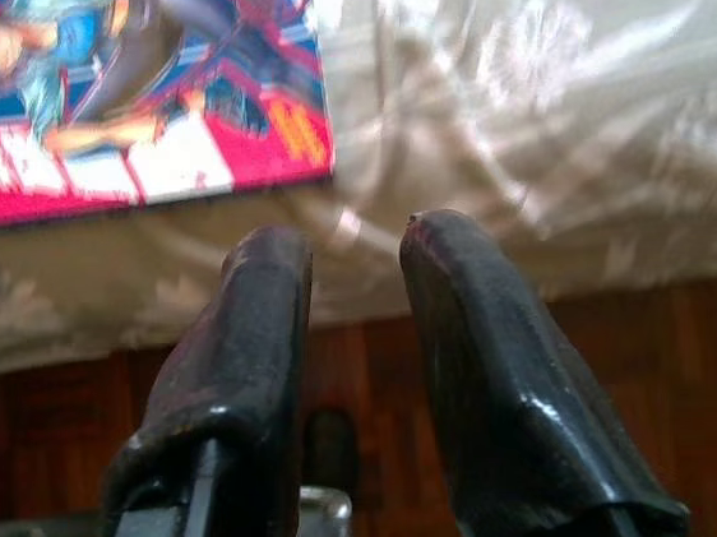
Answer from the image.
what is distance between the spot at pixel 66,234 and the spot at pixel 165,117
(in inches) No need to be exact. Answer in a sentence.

It comes to 3 inches.

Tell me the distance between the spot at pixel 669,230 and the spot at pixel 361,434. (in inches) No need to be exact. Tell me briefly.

About 19 inches.

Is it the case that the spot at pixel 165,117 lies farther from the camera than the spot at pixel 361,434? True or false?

false

